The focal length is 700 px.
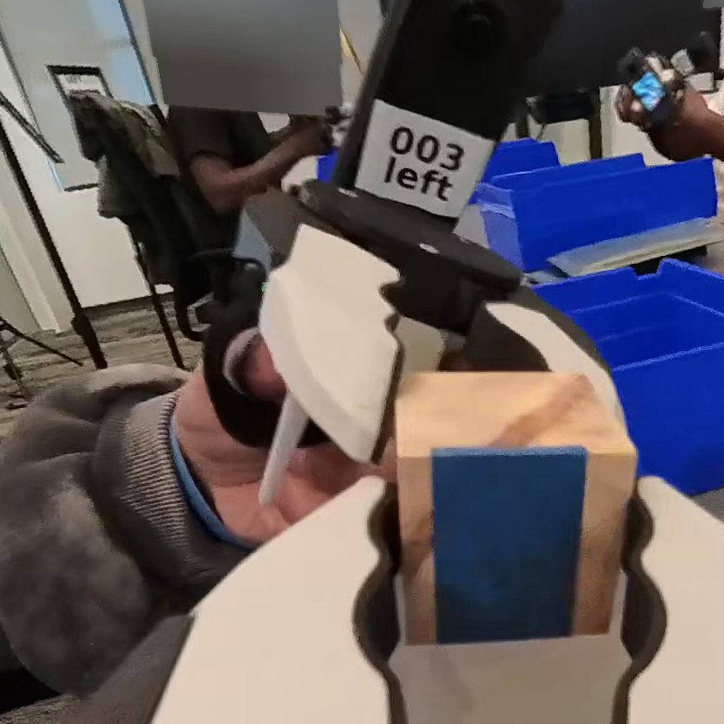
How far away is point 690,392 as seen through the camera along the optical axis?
38.0 centimetres

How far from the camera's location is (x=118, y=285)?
5.236 meters

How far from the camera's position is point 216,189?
227.4 cm

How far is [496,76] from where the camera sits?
23.4 centimetres

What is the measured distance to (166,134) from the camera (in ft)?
7.880

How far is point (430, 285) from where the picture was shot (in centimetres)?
22.1
